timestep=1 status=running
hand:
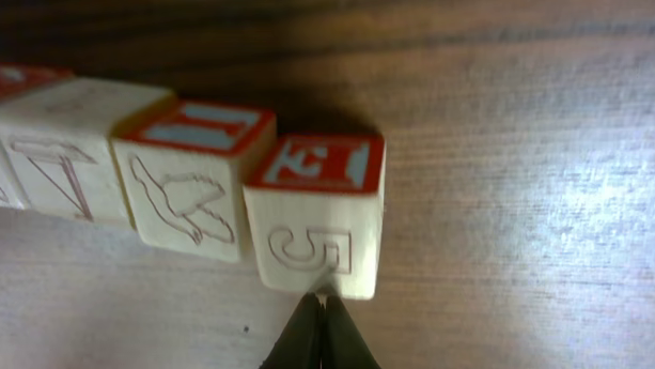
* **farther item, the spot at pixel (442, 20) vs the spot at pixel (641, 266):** The spot at pixel (641, 266).
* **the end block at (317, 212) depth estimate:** 2.9 inches.
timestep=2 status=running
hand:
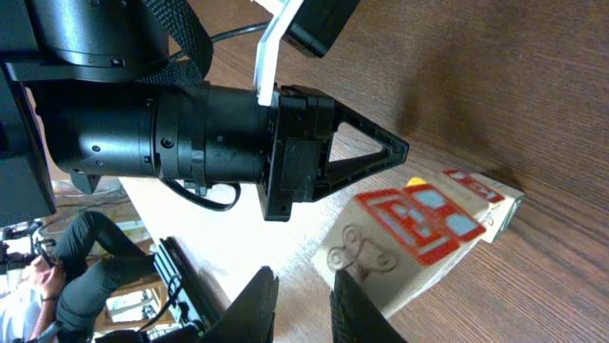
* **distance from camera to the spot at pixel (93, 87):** 6.0 inches.
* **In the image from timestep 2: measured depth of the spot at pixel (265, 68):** 6.2 inches.
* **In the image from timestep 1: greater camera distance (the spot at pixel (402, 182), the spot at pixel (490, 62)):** The spot at pixel (402, 182).
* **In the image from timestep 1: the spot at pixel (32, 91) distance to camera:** 3.5 inches.
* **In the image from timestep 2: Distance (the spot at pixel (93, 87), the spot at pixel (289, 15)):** 4.1 inches.
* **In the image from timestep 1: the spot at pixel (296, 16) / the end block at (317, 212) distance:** 1.9 inches.
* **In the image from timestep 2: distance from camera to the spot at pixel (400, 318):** 9.8 inches.
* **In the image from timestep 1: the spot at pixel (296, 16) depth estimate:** 3.2 inches.
